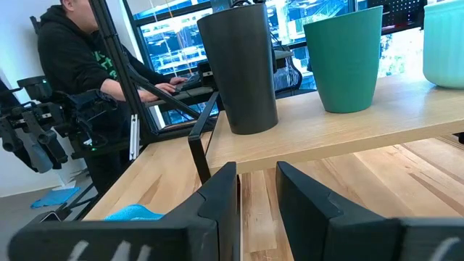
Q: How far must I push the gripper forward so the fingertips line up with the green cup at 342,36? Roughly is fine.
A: about 15 centimetres
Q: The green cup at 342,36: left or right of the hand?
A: right
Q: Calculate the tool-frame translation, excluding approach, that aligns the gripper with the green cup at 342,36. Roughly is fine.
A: right by 9 centimetres, up by 6 centimetres
